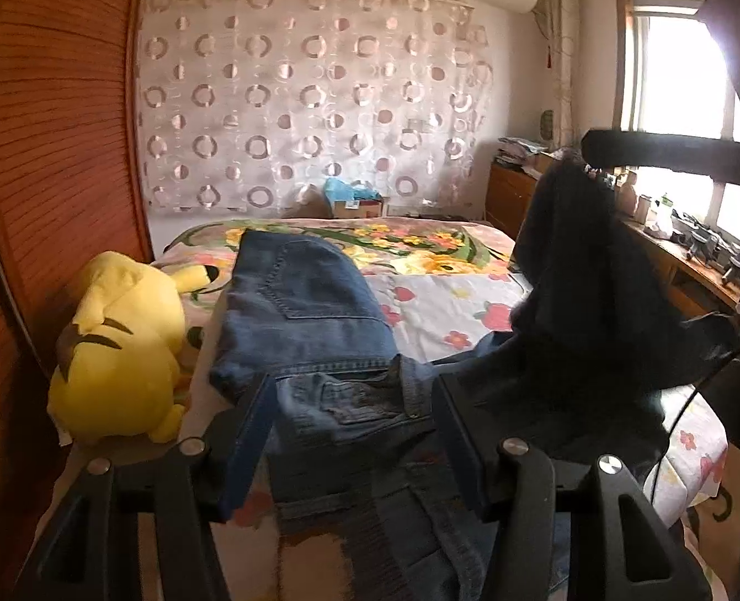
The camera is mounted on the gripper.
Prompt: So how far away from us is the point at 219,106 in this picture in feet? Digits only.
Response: 5.2

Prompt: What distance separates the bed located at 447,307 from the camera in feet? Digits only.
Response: 1.5

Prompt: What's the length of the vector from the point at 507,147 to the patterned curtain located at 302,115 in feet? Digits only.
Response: 4.5

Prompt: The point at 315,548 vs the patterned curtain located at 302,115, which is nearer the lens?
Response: point at 315,548

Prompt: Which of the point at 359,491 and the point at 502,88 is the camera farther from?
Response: point at 502,88

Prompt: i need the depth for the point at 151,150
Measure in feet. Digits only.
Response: 5.2

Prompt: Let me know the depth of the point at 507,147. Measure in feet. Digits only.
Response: 6.6

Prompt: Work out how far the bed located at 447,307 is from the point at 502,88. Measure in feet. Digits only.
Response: 7.2

